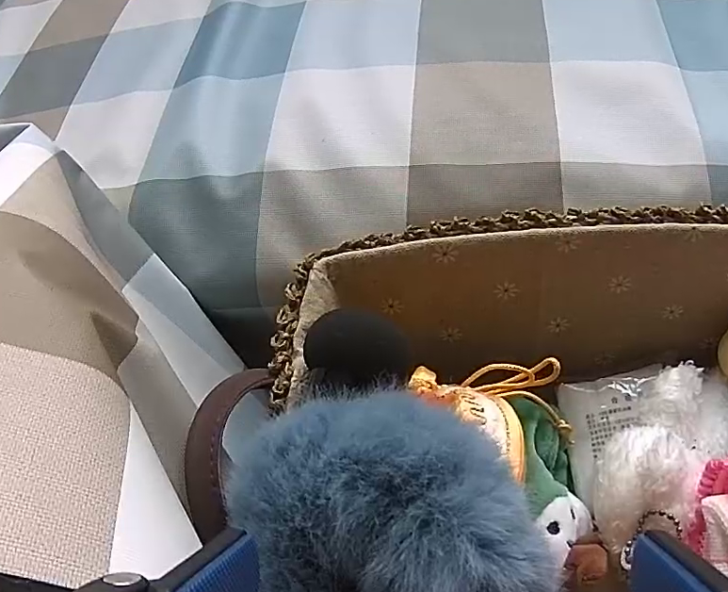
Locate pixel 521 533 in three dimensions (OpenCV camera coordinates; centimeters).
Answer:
(3.6, 5.4, 15.3)

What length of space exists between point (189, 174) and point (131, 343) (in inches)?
4.98

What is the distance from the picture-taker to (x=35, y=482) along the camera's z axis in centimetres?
13.3

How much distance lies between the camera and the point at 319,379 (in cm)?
23.3

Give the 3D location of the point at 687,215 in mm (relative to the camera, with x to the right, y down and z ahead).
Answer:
(122, -33, 249)

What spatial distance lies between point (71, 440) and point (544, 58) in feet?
0.871

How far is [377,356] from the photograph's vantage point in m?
0.231

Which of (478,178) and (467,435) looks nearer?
(467,435)

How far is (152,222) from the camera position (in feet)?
0.995

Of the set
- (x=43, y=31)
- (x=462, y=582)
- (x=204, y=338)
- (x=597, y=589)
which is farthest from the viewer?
(x=43, y=31)

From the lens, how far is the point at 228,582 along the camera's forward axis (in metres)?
0.117

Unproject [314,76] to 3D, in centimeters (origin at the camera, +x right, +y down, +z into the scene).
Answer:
(-2.5, -10.5, 32.7)

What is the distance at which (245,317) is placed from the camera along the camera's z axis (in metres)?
0.297

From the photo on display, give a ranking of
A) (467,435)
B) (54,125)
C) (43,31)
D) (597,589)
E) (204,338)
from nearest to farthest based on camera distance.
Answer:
1. (467,435)
2. (597,589)
3. (204,338)
4. (54,125)
5. (43,31)

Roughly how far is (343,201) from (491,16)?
13.3cm

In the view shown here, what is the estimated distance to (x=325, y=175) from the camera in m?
0.296

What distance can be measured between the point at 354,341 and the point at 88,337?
3.48 inches

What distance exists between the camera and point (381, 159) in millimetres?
295

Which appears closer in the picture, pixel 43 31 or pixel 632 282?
pixel 632 282

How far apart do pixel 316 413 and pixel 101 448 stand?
0.186 ft

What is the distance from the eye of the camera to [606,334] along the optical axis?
0.288 metres

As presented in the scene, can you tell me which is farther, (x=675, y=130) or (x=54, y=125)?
(x=54, y=125)

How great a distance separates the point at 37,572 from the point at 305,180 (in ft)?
0.688
